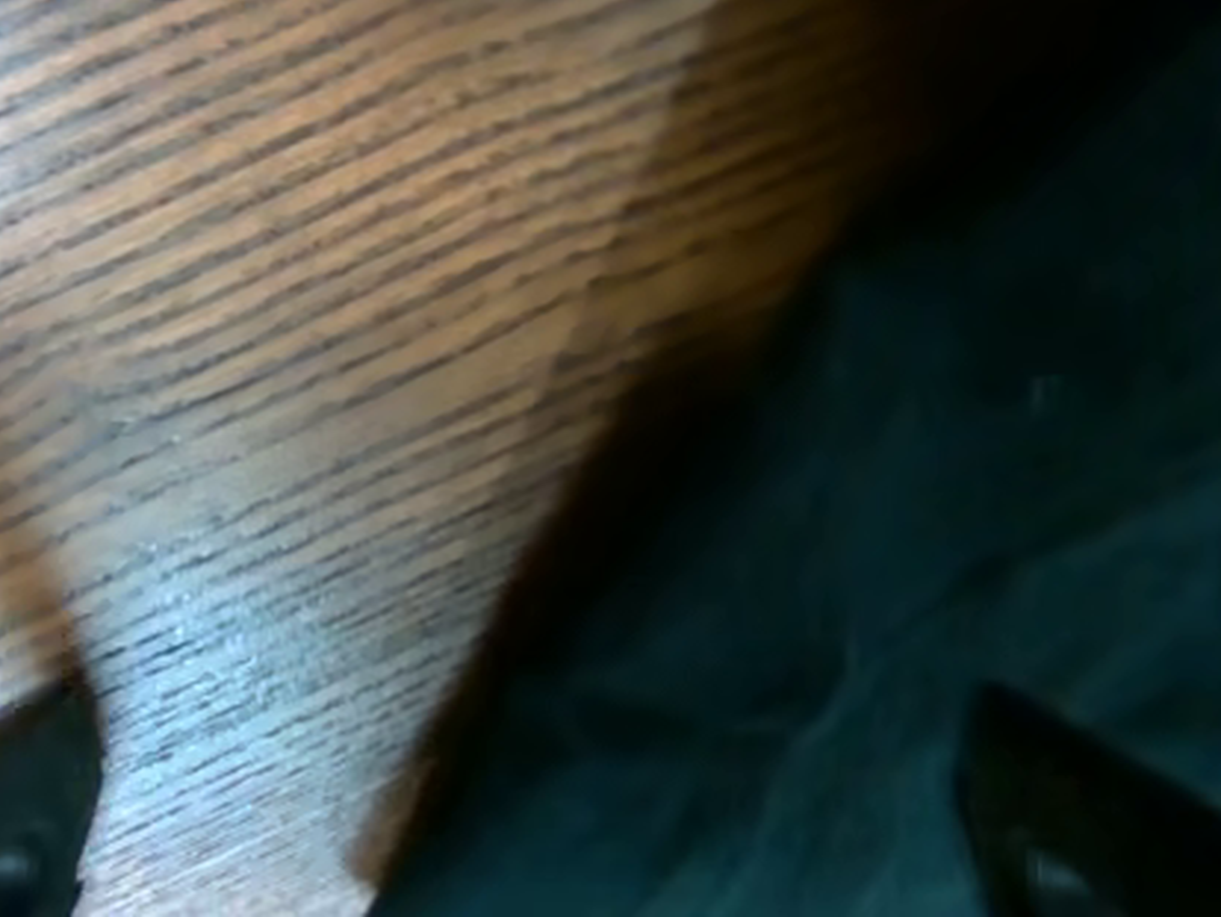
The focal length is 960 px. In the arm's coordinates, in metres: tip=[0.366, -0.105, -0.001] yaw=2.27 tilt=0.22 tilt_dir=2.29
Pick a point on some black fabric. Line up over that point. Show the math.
Black fabric: pixel (1080, 476)
Spot straight below the gripper: (503, 642)
Offset right in the image ≈ 0.065 m
Offset up in the image ≈ 0.017 m
Image right, in the arm's axes = (cos(yaw), sin(yaw)) = (cos(2.27), sin(2.27)) = (-0.644, 0.765)
Image up, in the arm's axes = (-sin(yaw), cos(yaw)) = (-0.765, -0.644)
Move = offset right × image right + offset up × image up = 0.065 × (-0.644, 0.765) + 0.017 × (-0.765, -0.644) = (-0.055, 0.039) m
Goal = tip + move = (0.366, -0.105) + (-0.055, 0.039) = (0.311, -0.066) m
Length of the move = √((-0.055)² + 0.039²) = 0.067 m
Already lined up (within 0.02 m)? 0.067 ≥ 0.02, so no
